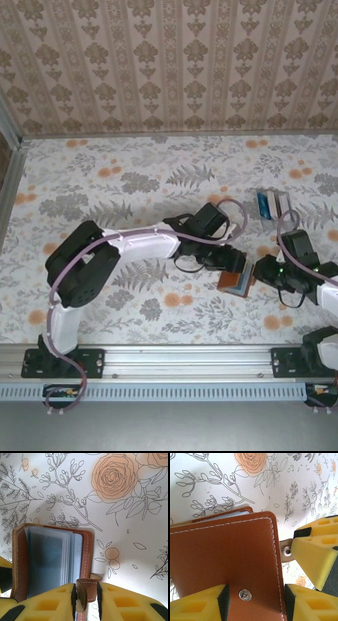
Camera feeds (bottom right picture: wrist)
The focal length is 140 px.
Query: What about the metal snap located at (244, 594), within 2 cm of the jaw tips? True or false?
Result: True.
